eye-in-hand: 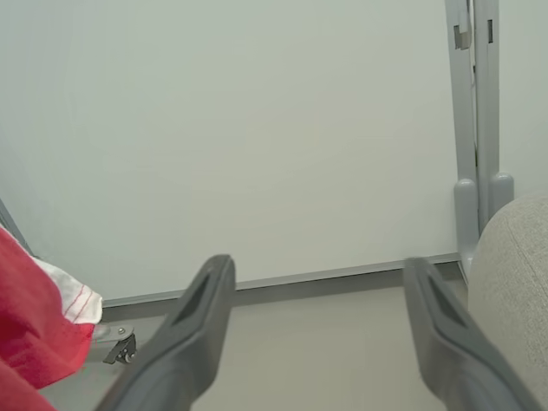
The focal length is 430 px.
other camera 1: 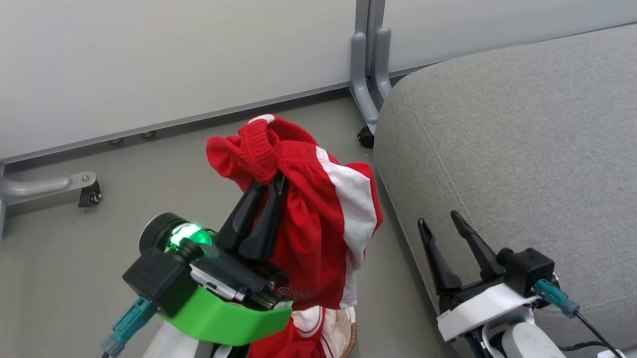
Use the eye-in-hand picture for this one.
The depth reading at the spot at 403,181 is 80 cm.
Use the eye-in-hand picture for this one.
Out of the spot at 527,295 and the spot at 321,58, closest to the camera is the spot at 527,295.
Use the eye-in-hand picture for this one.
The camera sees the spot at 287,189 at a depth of 85 cm.
